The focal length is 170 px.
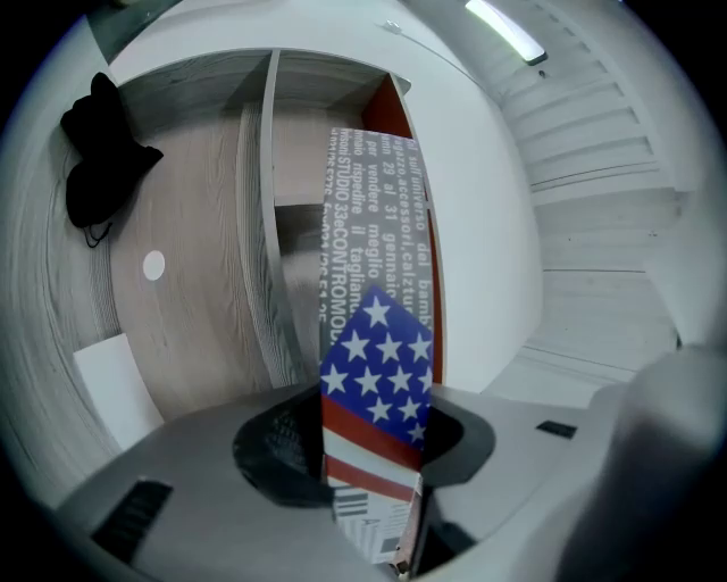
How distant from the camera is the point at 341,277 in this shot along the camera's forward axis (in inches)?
2.85

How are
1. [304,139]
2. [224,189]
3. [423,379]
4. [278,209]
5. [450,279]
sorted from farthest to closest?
1. [450,279]
2. [304,139]
3. [224,189]
4. [278,209]
5. [423,379]

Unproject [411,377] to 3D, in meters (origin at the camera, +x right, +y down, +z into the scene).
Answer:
(0.022, 0.039, 0.072)

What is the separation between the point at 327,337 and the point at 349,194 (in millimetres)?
66

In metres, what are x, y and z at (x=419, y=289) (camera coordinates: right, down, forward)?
(0.027, -0.002, 0.079)

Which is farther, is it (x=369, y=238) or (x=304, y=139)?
(x=304, y=139)

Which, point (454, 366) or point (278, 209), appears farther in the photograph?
point (454, 366)

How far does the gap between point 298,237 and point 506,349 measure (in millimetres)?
1154

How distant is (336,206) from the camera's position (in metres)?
0.074

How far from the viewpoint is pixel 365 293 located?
0.074m

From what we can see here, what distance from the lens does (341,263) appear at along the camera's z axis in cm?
7.3

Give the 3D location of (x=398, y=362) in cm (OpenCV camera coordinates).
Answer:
(1.6, 3.1, 7.2)

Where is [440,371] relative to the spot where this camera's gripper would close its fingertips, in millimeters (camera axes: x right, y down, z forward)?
(124, 81, 155)

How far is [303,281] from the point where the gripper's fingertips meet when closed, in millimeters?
226

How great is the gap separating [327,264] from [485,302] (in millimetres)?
748

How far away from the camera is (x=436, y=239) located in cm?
23.6

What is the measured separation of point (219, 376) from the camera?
0.225 metres

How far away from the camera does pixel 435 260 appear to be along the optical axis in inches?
9.40

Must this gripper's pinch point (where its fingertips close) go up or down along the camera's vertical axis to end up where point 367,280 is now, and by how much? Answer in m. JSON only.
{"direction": "up", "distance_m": 0.059}

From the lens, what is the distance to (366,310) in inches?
2.89

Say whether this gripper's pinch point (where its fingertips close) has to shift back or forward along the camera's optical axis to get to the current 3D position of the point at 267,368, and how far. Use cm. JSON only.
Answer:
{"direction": "forward", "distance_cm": 15.1}

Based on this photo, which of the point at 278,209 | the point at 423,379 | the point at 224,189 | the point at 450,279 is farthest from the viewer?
the point at 450,279

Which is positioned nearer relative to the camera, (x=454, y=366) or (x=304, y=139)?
(x=304, y=139)

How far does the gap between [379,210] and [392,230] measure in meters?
0.012

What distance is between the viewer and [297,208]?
16.7 cm

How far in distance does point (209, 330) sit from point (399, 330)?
0.303 metres

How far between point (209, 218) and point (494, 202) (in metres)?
1.040
